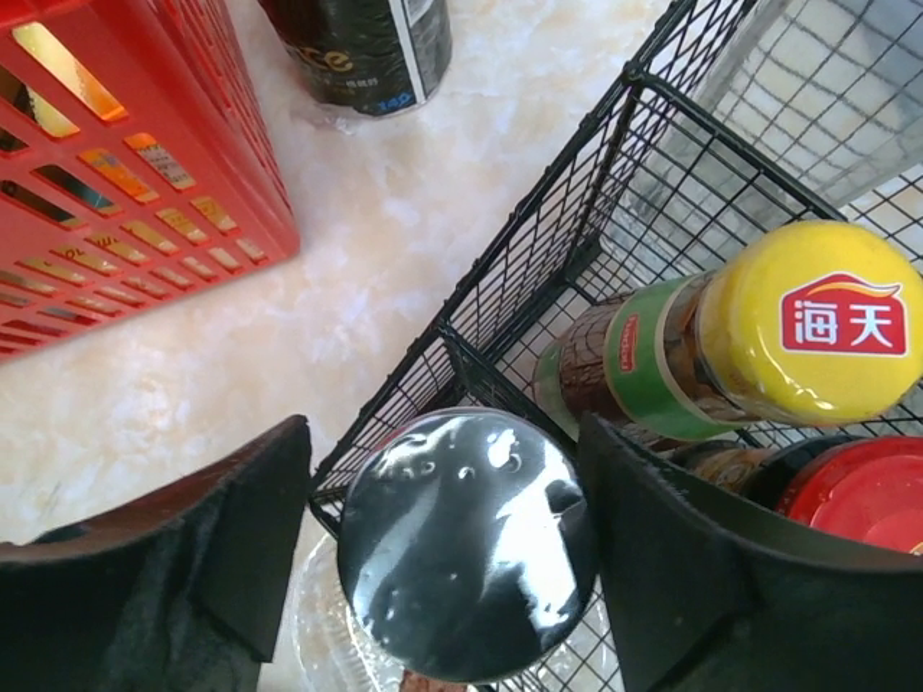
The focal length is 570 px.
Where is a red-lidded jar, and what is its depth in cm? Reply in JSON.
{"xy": [860, 490], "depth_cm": 13.3}
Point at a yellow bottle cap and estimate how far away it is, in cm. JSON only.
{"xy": [812, 317], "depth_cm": 8.5}
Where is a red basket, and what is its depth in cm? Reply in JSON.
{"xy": [142, 202], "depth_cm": 21.3}
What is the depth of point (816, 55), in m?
0.184
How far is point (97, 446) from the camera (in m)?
0.319
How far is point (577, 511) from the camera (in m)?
0.120
